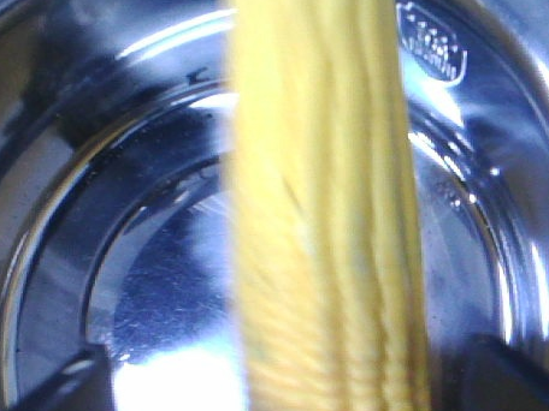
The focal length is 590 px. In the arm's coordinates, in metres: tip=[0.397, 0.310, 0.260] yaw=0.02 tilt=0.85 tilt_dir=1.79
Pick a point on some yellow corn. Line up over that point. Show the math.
Yellow corn: at (319, 166)
Going straight down, the gripper lands at: (286, 382)
Gap right in the picture ≈ 0.013 m
Gap up in the picture ≈ 0.035 m
Picture right, in the arm's axes = (cos(yaw), sin(yaw)) = (cos(0.02), sin(0.02)) = (1.000, 0.020)
Picture up, in the arm's axes = (-sin(yaw), cos(yaw)) = (-0.020, 1.000)
Move = gap right * picture right + gap up * picture up = 0.013 * (1.000, 0.020) + 0.035 * (-0.020, 1.000) = (0.012, 0.035) m
Target = tip + move = (0.397, 0.310) + (0.012, 0.035) = (0.409, 0.345) m
Length of the move = sqrt(0.012^2 + 0.035^2) = 0.037 m
Lined up before moving (within 0.02 m)? 0.037 >= 0.02, so no
